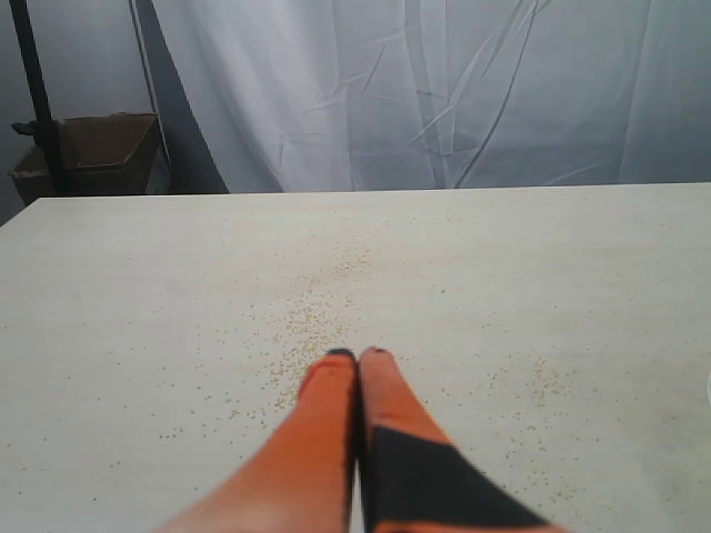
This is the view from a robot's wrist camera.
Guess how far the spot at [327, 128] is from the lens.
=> 34.6 inches
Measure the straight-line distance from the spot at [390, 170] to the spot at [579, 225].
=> 14.7 inches
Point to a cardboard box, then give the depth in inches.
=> [94, 156], 41.0 inches
